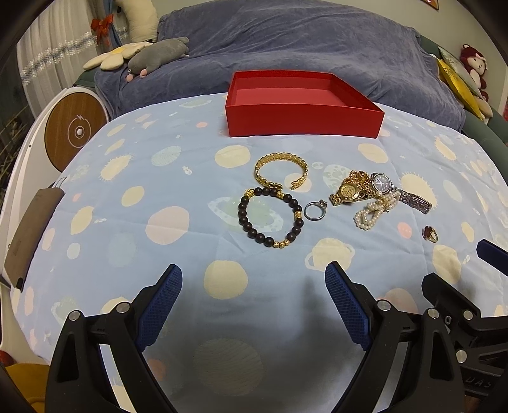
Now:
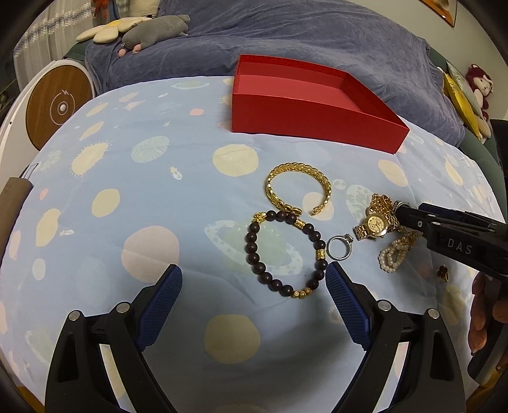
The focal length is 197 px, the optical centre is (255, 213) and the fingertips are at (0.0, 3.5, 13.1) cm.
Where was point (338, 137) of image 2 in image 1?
[321, 130]
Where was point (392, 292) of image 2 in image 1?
[369, 246]
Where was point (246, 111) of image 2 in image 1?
[240, 119]
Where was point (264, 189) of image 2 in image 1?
[254, 174]
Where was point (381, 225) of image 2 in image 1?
[353, 191]
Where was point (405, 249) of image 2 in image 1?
[380, 209]
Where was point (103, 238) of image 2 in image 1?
[131, 220]
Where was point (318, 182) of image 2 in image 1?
[298, 165]
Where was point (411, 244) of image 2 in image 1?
[387, 205]
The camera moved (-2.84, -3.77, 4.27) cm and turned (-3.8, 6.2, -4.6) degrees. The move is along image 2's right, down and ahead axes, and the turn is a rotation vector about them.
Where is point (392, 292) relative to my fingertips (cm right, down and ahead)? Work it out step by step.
Match in image 1: (369, 246)
Lens distortion: too large to triangulate
Depth: about 12.3 cm
Right of the camera: about 11.2 cm
Down from the camera: about 6.5 cm
Offset = (right, down, depth) - fingertips = (11.2, 6.5, 12.3) - (0.0, 3.5, 13.1) = (11.2, 3.0, -0.8) cm
Would the fingertips close on that exact spot? no
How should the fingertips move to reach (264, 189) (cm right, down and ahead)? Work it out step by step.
Match in image 1: (254, 174)
Lens distortion: small
With the camera's turn undone = (254, 174) rotated by (3.8, -6.2, 4.6) degrees = (236, 159)
Disparity in y = 159 - 189 = -30 px
Pixels from centre = 159 - 213 = -54 px
Depth = (focal length * move down - pixels from centre * move ahead) / disparity = (197 * (-3.77) - (-54) * 4.27) / (-30) = (-742.69 - (-230.58)) / (-30) = -512.11 / (-30) = 17.1 cm
Right of the camera = (x - centre x) * depth / focal length = (264 - 255) * 17.1 / 197 = 0.8 cm
Down from the camera = (y - centre y) * depth / focal length = (189 - 213) * 17.1 / 197 = -2.1 cm
Offset = (right, down, depth) - fingertips = (0.8, -2.1, 17.1) - (0.0, 3.5, 13.1) = (0.8, -5.6, 4.0) cm
Would the fingertips close on that exact spot? no
